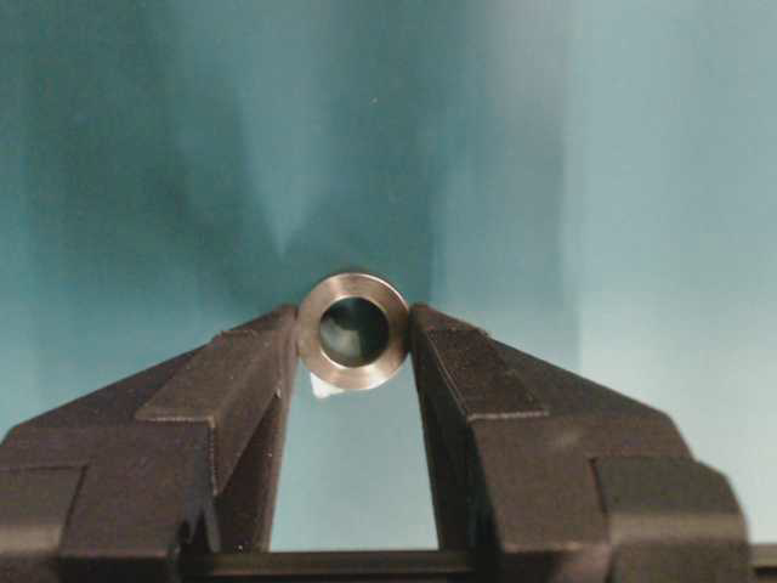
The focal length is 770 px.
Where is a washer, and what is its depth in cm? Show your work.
Pixel: (353, 378)
Edges: (343, 274), (364, 388)
Size in the image = √((364 − 343)² + (388 − 274)²) = 116 px
True size ≈ 2.5 cm
Depth = focal length × true size ÷ size in the image = 770 × 2.5 ÷ 116 = 16.6 cm
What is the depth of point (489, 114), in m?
0.15
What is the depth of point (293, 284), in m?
0.16
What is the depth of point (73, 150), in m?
0.15
